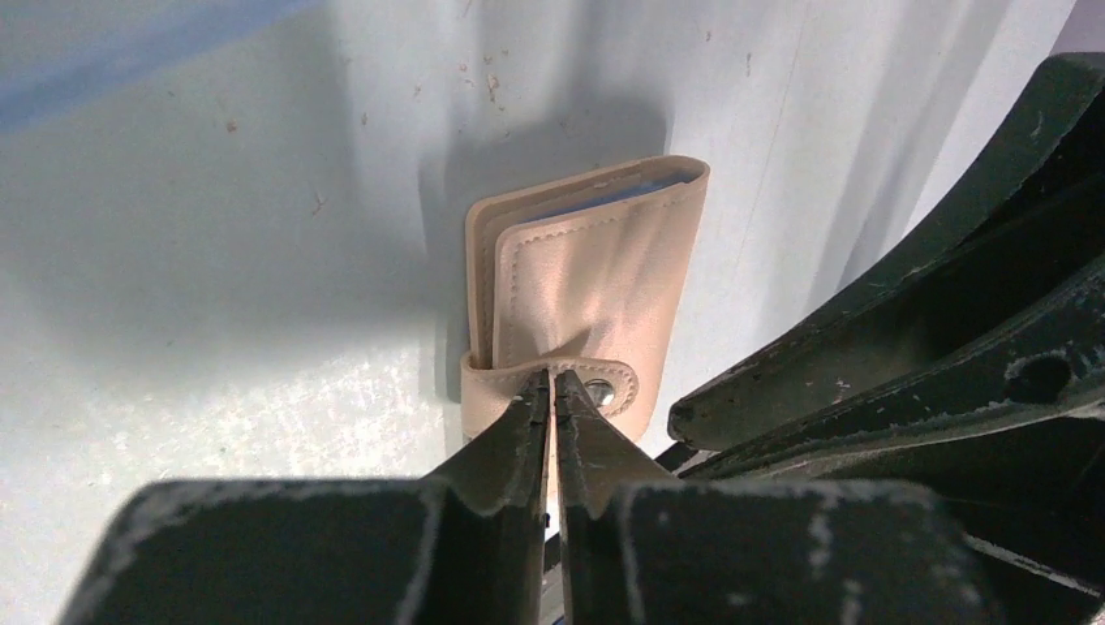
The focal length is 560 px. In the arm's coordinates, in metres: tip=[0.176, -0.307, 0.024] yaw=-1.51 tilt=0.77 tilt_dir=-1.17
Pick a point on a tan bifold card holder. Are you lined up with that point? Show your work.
Tan bifold card holder: pixel (581, 241)
Going straight down, the gripper lands at: (506, 351)
Offset right in the image ~ 0.013 m
Offset up in the image ~ 0.037 m
Image right, in the arm's axes = (cos(yaw), sin(yaw)) = (cos(-1.51), sin(-1.51)) = (0.061, -0.998)
Image up, in the arm's axes = (-sin(yaw), cos(yaw)) = (0.998, 0.061)
Move = offset right * image right + offset up * image up = 0.013 * (0.061, -0.998) + 0.037 * (0.998, 0.061) = (0.038, -0.011) m
New position = tip + move = (0.176, -0.307) + (0.038, -0.011) = (0.214, -0.318) m
Length of the move = sqrt(0.038**2 + (-0.011)**2) = 0.040 m
Lined up (within 0.02 m)? 0.040 >= 0.02, so no
